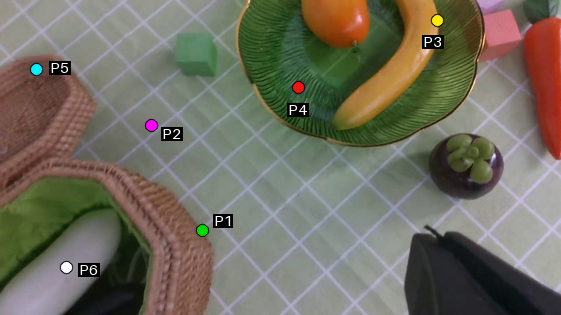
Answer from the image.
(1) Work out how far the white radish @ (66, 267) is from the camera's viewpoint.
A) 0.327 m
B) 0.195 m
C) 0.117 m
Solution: A)
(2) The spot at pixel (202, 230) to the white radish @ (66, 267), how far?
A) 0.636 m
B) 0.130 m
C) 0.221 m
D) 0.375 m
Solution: B)
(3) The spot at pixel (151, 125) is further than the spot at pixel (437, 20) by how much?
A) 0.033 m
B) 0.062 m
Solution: B)
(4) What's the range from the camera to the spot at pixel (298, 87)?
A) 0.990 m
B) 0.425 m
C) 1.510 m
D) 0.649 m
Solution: B)
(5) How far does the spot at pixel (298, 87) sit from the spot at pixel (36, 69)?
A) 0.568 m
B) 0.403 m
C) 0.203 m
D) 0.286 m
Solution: D)
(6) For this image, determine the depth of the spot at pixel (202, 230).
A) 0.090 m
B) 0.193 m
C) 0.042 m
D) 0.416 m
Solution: D)
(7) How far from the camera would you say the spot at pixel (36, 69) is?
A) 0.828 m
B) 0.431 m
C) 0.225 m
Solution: B)
